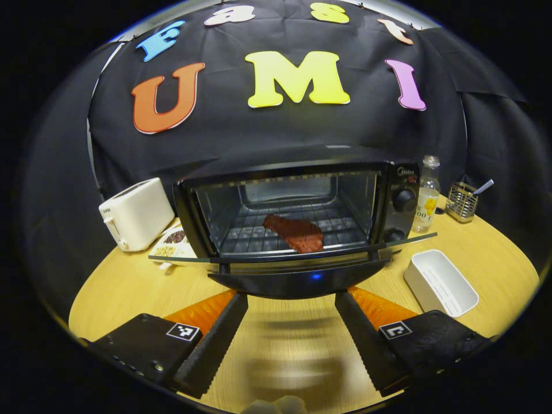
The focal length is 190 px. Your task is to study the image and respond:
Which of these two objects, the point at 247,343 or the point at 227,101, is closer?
the point at 247,343

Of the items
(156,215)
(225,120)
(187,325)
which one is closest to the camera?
(187,325)

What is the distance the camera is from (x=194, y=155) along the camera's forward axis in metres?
0.503

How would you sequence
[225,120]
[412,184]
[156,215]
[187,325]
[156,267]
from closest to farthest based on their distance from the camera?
[187,325]
[412,184]
[156,267]
[156,215]
[225,120]

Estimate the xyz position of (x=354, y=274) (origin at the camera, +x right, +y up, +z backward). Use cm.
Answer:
(5.1, -5.1, -10.6)

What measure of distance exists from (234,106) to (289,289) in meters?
0.561

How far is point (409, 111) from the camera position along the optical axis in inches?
17.81

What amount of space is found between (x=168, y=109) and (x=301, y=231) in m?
0.597

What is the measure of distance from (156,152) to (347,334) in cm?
69.4

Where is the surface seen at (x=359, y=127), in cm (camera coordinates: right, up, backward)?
(26.1, 29.2, -49.4)

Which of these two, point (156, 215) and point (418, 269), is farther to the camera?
point (156, 215)

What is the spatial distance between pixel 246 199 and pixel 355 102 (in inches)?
19.29

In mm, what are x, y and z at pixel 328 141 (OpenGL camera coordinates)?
(156, 227, -509)

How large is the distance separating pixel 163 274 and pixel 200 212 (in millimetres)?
197

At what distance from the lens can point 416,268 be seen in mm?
182

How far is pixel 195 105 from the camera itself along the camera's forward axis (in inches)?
17.92

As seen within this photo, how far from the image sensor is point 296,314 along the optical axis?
0.202 meters

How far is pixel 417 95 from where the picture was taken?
0.414 meters

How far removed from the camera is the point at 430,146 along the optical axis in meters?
0.499

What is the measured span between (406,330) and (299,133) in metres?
0.552

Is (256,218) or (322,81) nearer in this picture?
(256,218)

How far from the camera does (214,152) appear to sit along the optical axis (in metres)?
0.505

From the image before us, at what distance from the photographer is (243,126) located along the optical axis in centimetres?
48.9
